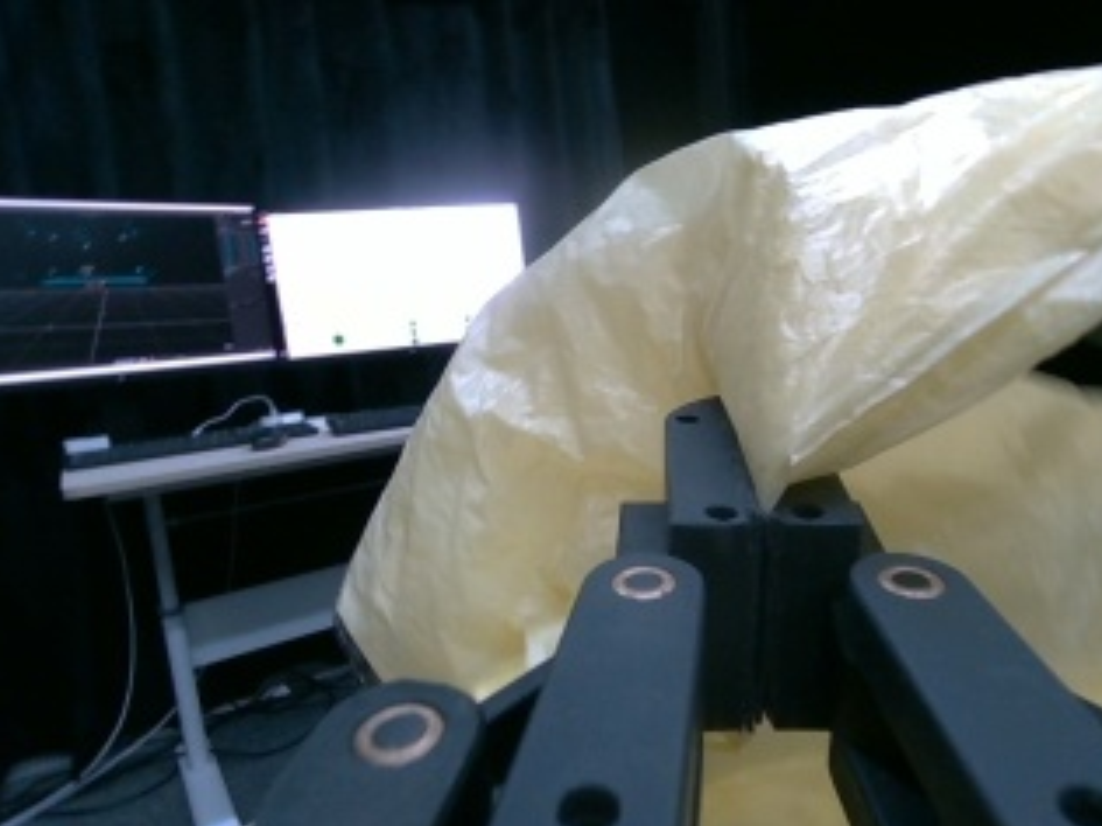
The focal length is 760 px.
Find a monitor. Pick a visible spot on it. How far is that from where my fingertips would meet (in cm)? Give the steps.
Where the fingertips would meet: at (726, 467), depth: about 11.2 cm
Monitor: at (68, 288), depth: about 145.9 cm
Ahead = object depth - fingertip depth = 145.9 - 11.2 = 134.7 cm
Right of the fingertips: about -114.8 cm
Down from the fingertips: about -26.5 cm
Distance = sqrt(ahead^2 + right^2 + down^2) = sqrt(134.7^2 + (-114.8)^2 + (-26.5)^2) = 179.0 cm
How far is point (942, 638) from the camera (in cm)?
6.5
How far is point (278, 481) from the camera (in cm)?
182.7
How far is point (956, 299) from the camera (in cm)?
9.0
